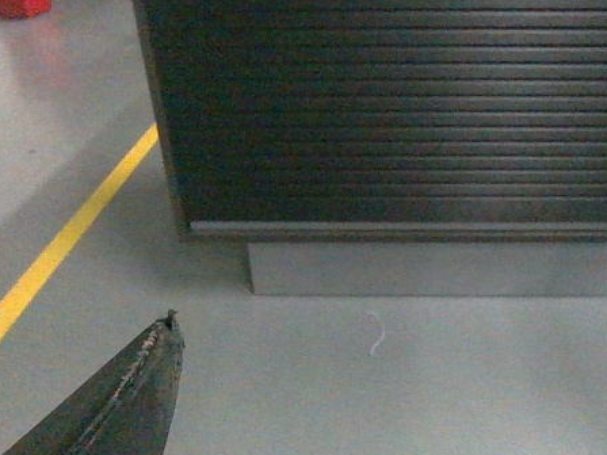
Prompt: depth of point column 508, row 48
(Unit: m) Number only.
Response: 0.683

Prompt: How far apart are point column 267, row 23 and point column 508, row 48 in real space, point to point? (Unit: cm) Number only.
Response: 31.6

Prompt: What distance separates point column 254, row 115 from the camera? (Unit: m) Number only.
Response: 0.766

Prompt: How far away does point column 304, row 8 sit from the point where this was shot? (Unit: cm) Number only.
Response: 69.1

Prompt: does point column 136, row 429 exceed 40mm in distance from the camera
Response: yes

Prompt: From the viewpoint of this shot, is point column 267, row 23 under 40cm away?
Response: no

